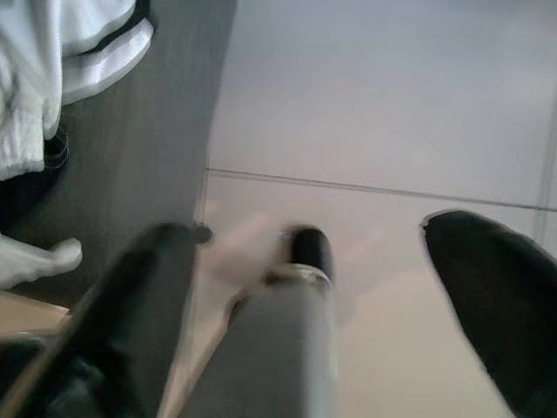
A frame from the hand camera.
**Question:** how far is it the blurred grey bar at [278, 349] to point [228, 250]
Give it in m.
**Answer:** 0.459

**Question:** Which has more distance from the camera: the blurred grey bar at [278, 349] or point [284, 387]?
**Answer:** blurred grey bar at [278, 349]

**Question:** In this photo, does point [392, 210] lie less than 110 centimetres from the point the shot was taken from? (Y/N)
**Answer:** Y

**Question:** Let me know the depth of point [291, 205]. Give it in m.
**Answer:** 0.615

